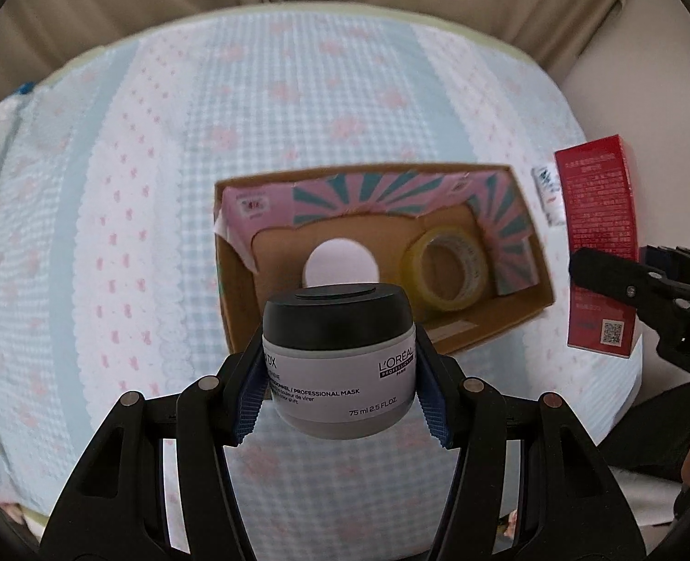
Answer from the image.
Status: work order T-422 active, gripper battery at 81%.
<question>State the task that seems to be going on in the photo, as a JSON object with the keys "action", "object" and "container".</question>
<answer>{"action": "moving into or out of the container", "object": "jar with a black lid", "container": "open cardboard box"}</answer>
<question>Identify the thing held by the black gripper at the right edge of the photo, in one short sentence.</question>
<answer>It is a red carton with pale printed text and a QR code.</answer>
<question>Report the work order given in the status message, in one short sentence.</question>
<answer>The work order is T-422.</answer>
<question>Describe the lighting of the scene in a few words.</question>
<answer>Soft, fairly dim indoor light.</answer>
<question>What's the range from the camera to the spot at column 456, row 274? Reply in plain English.</question>
<answer>33.9 centimeters, roughly.</answer>
<question>Give me the range from the camera to the spot at column 503, row 169. Reply in plain English.</question>
<answer>Looks like 27.5 centimeters.</answer>
